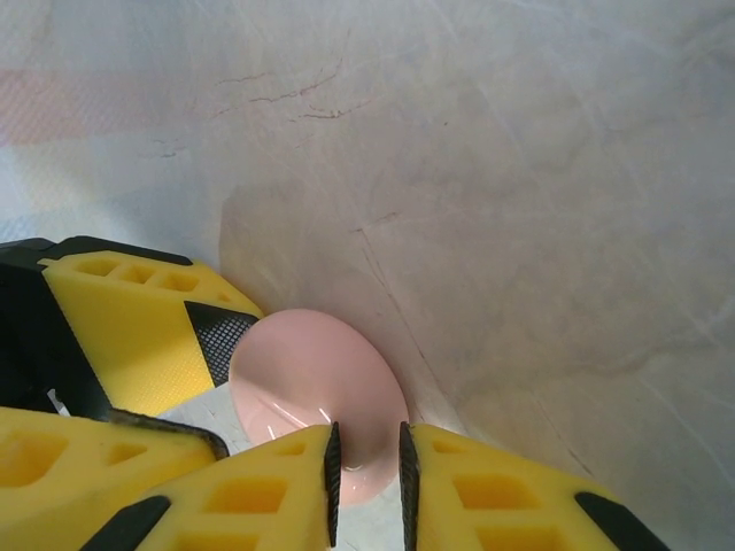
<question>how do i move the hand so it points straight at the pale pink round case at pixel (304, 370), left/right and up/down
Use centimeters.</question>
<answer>left 1.4 centimetres, up 1.3 centimetres</answer>
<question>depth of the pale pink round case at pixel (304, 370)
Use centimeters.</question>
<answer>9.5 centimetres</answer>
